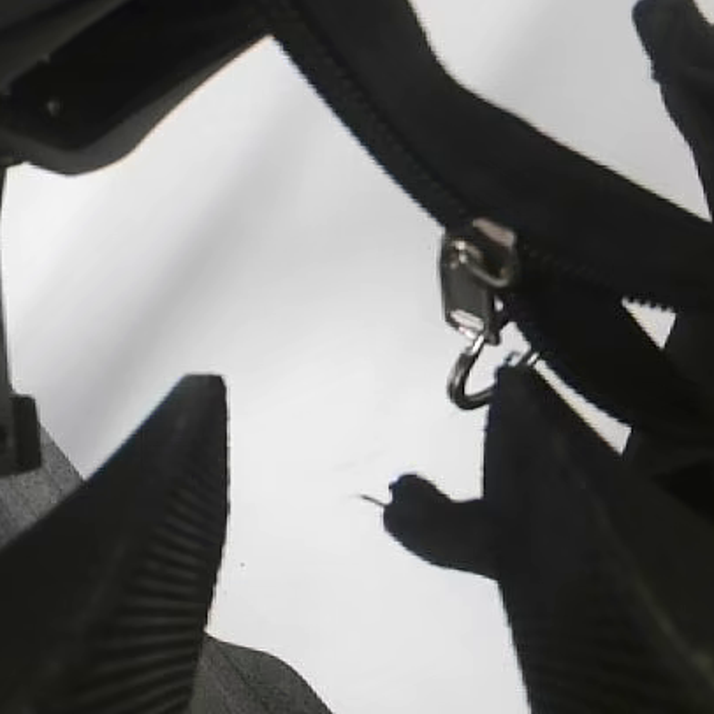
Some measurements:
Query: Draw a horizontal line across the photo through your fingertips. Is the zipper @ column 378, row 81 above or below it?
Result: Above.
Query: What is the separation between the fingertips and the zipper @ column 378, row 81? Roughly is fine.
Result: 2 in.
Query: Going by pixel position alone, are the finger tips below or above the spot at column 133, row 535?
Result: Above.
